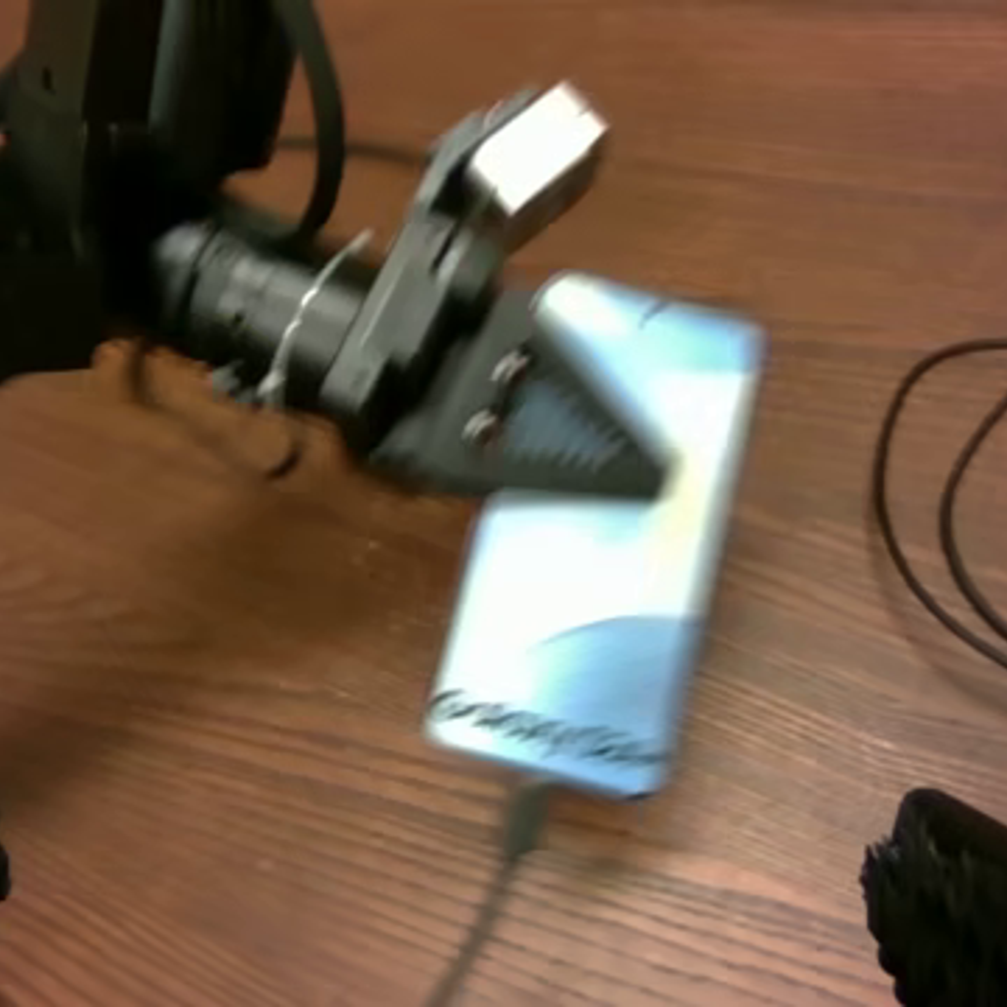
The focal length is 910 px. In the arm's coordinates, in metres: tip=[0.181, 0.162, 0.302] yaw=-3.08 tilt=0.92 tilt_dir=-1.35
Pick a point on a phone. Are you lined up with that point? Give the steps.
Phone: pixel (580, 616)
Spot straight below the gripper: (612, 936)
Offset right in the picture ≈ 0.004 m
Offset up in the picture ≈ 0.088 m
Picture right, in the arm's axes = (cos(yaw), sin(yaw)) = (cos(-3.08), sin(-3.08)) = (-0.998, -0.062)
Picture up, in the arm's axes = (-sin(yaw), cos(yaw)) = (0.062, -0.998)
Move = offset right × picture right + offset up × picture up = 0.004 × (-0.998, -0.062) + 0.088 × (0.062, -0.998) = (0.001, -0.088) m
Target = tip + move = (0.181, 0.162) + (0.001, -0.088) = (0.182, 0.074) m
Distance to move = √(0.001² + (-0.088)²) = 0.088 m
Lined up (within 0.02 m)? 0.088 ≥ 0.02, so no
